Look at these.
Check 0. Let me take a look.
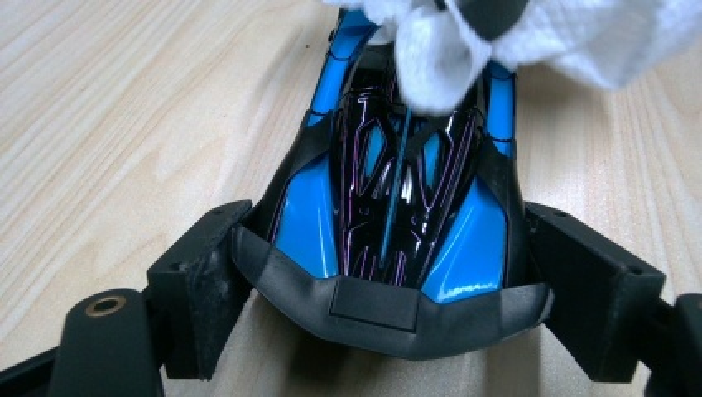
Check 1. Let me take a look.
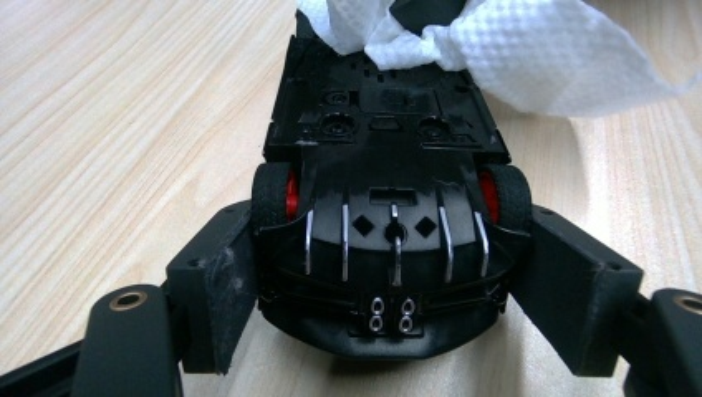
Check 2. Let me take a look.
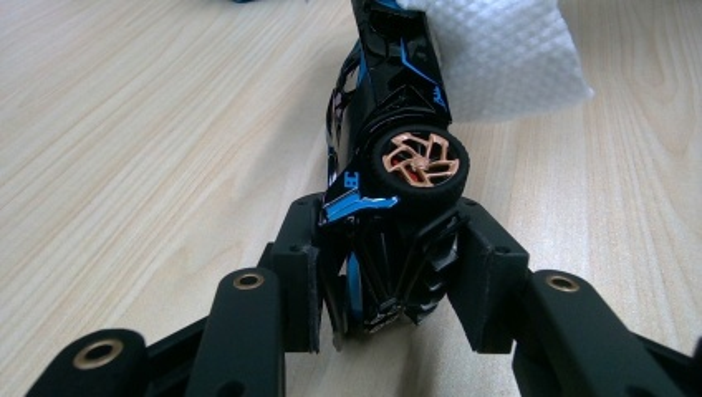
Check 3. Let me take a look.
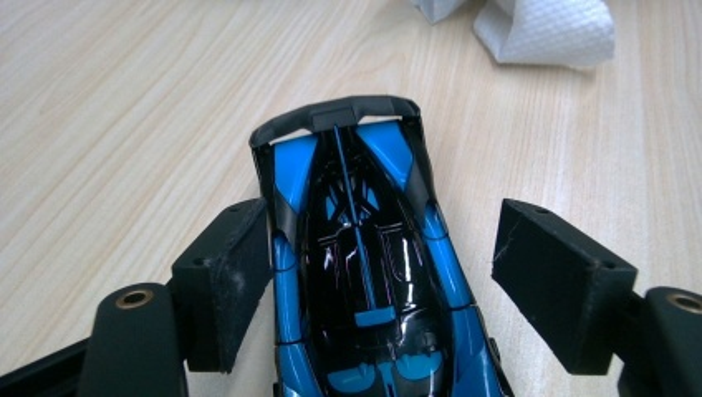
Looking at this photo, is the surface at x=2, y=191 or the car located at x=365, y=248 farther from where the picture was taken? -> the surface at x=2, y=191
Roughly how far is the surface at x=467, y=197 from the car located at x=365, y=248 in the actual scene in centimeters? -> 6.4 centimeters
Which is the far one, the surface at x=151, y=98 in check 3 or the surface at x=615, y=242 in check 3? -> the surface at x=151, y=98 in check 3
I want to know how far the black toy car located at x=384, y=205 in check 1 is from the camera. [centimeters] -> 7.5 centimeters
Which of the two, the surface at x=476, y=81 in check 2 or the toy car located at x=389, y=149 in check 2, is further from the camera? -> the surface at x=476, y=81 in check 2
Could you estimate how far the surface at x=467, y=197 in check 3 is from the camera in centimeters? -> 15.8 centimeters
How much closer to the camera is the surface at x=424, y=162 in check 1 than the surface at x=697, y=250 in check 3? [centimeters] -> 5.6 centimeters
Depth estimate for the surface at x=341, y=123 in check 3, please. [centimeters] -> 14.2 centimeters
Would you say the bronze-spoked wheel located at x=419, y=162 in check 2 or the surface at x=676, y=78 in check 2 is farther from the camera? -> the surface at x=676, y=78 in check 2
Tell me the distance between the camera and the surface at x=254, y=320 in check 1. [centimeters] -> 10.9 centimeters
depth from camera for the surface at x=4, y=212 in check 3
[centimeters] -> 17.5 centimeters
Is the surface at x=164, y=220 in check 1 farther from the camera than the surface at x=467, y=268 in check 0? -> yes
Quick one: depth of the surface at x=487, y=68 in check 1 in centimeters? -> 10.8 centimeters
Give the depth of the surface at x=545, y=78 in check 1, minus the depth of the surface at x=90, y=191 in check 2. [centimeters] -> -6.0 centimeters
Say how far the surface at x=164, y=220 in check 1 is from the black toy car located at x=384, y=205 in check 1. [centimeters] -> 10.1 centimeters
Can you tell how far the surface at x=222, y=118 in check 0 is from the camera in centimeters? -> 14.3 centimeters
